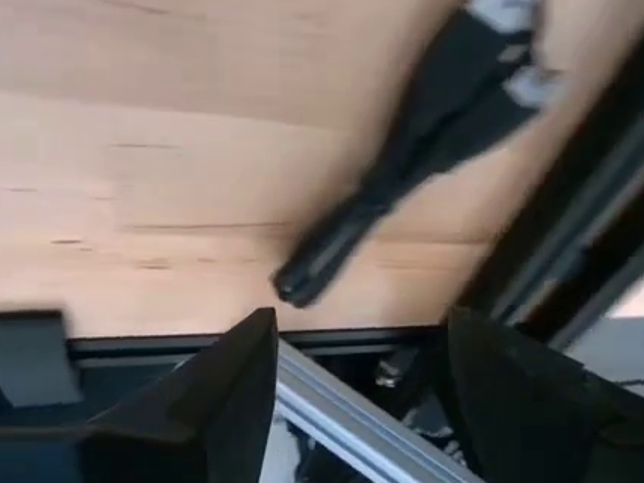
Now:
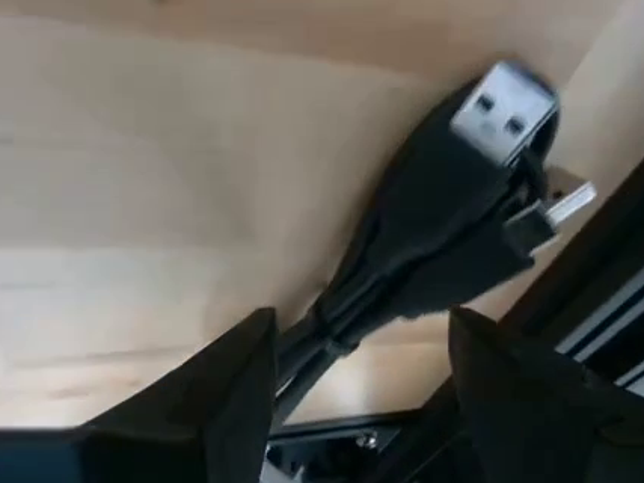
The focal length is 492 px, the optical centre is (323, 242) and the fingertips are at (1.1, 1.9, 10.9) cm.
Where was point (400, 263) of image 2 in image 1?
[434, 122]
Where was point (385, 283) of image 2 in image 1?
[419, 144]
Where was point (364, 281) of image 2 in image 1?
[403, 144]
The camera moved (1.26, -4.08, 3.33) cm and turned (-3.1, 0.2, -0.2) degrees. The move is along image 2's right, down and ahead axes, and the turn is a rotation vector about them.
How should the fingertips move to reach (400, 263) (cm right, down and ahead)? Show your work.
Same point in image 1: (434, 122)
Lens distortion: small
With the camera's turn undone = (434, 122) rotated by (3.1, -0.2, 0.2) degrees = (434, 94)
Disparity in y = 94 − 263 = -169 px
Pixels from centre = 94 − 242 = -148 px
Depth = (focal length × move down − pixels from centre × move ahead) / disparity = (492 × (-4.08) − (-148) × 3.33) / (-169) = (-2007.36 − (-492.84)) / (-169) = -1514.52 / (-169) = 9.0 cm
Right of the camera = (x − centre x) × depth / focal length = (400 − 323) × 9.0 / 492 = 1.4 cm
Down from the camera = (y − centre y) × depth / focal length = (263 − 242) × 9.0 / 492 = 0.4 cm
Offset = (right, down, depth) − fingertips = (1.4, 0.4, 9.0) − (1.1, 1.9, 10.9) = (0.3, -1.5, -1.9) cm
Between the fingers? no
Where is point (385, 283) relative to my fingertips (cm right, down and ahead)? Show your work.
Same point in image 1: (419, 144)
Lens distortion: small
With the camera's turn undone = (419, 144) rotated by (3.1, -0.2, 0.2) degrees = (419, 116)
Disparity in y = 116 − 283 = -167 px
Pixels from centre = 116 − 242 = -126 px
Depth = (focal length × move down − pixels from centre × move ahead) / disparity = (492 × (-4.08) − (-126) × 3.33) / (-167) = (-2007.36 − (-419.58)) / (-167) = -1587.78 / (-167) = 9.5 cm
Right of the camera = (x − centre x) × depth / focal length = (385 − 323) × 9.5 / 492 = 1.2 cm
Down from the camera = (y − centre y) × depth / focal length = (283 − 242) × 9.5 / 492 = 0.8 cm
Offset = (right, down, depth) − fingertips = (1.2, 0.8, 9.5) − (1.1, 1.9, 10.9) = (0.1, -1.1, -1.4) cm
Between the fingers? maybe
